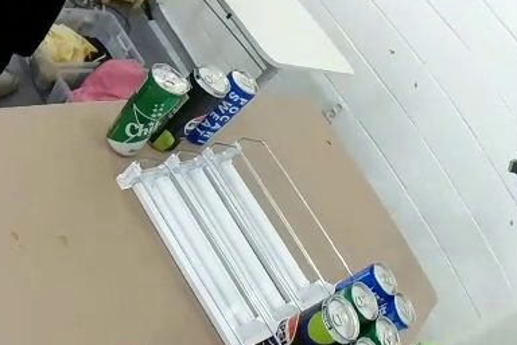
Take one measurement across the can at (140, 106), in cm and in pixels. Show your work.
Real size ≈ 4.9 cm
Edge pixels: (129, 98), (161, 121)
Apparent size = √((161 − 129)² + (121 − 98)²) = 39 px
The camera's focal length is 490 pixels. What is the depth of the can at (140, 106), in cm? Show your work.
Distance from the camera = focal length × real size / apparent size = 490 × 4.9 / 39 = 61.6 cm
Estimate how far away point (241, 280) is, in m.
0.651
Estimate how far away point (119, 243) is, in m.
0.569
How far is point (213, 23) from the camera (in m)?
2.450
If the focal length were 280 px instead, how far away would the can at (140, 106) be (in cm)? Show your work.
Distance from the camera = focal length × real size / apparent size = 280 × 4.9 / 39 = 35.2 cm
